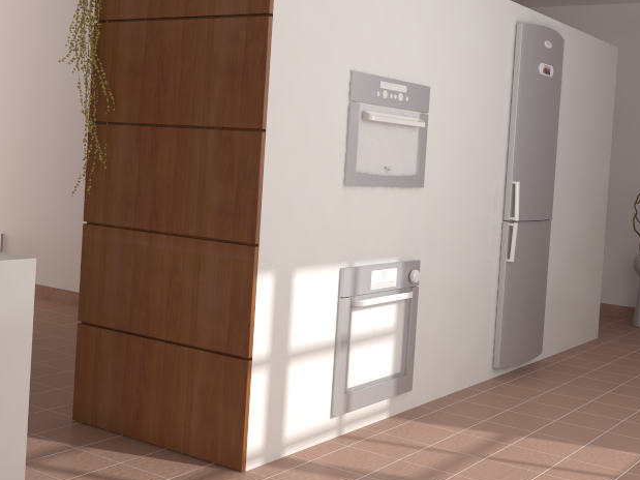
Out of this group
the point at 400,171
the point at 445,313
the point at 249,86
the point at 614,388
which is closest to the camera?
the point at 249,86

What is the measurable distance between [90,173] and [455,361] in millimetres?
1982

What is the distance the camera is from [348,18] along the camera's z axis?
3.53 metres

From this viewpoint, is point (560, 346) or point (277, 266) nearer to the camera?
point (277, 266)

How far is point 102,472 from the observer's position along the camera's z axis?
3241mm

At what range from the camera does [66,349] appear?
5.11 meters

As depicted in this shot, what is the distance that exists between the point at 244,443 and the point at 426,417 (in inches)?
43.0

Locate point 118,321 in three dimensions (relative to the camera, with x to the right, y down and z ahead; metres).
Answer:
(-0.78, 0.31, 3.64)

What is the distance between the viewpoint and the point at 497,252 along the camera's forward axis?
15.8 ft

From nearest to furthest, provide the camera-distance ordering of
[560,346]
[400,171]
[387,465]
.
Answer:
[387,465] → [400,171] → [560,346]

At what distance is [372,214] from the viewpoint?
3.80 m

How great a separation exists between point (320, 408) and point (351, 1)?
1.59 metres

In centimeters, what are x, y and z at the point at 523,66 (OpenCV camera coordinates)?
(108, -92, 475)

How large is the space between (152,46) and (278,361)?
4.18 feet

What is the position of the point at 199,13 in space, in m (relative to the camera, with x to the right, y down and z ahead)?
(-0.44, -0.82, 3.34)

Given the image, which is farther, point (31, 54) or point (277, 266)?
point (31, 54)

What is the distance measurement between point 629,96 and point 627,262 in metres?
1.31

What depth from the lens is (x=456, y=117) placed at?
4.30 meters

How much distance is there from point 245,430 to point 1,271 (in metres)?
1.16

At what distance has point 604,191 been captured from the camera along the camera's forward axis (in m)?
6.09

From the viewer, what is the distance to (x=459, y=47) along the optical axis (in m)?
4.26

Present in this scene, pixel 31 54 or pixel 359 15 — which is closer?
pixel 359 15

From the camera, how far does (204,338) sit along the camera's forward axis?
338 centimetres
